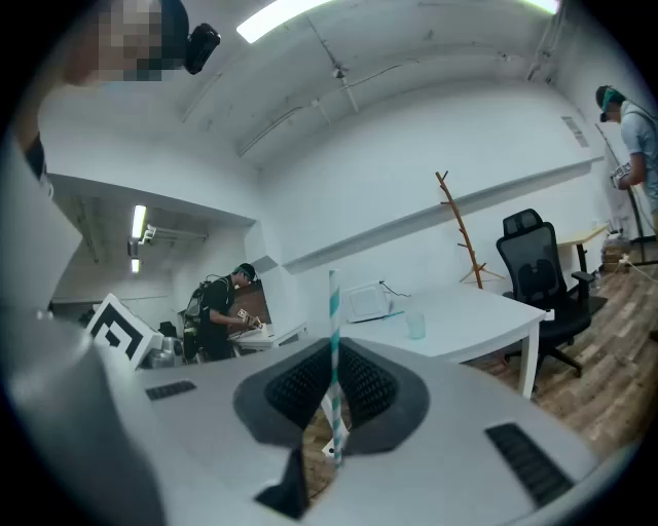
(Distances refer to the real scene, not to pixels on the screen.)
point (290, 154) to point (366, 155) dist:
1.18 m
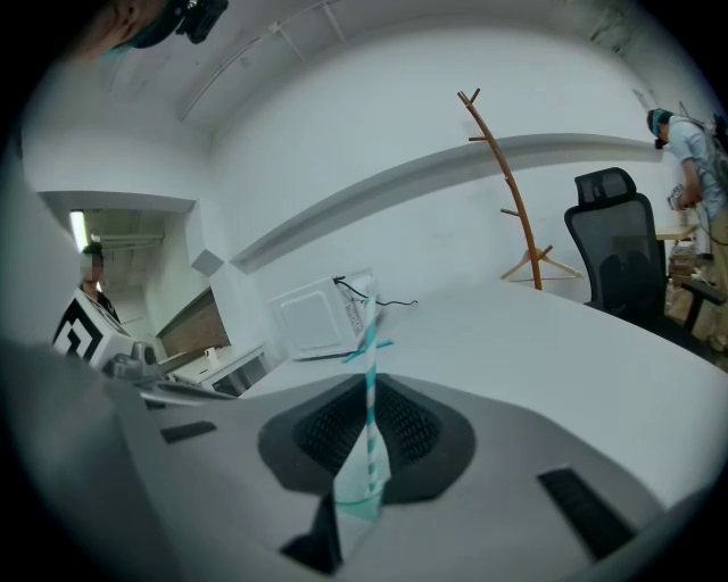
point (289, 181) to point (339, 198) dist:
0.38 m
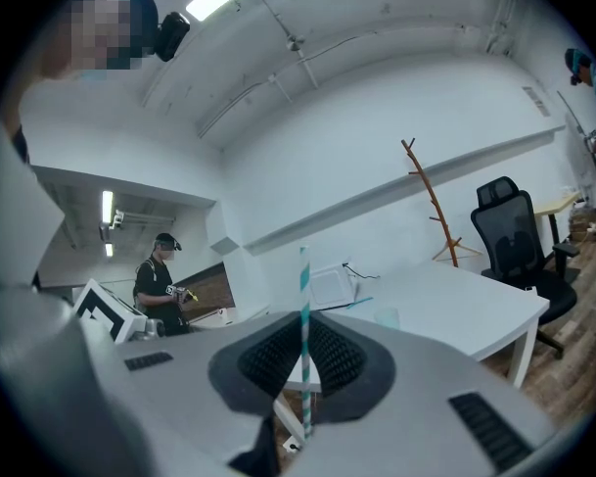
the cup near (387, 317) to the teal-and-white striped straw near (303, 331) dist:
0.42 m
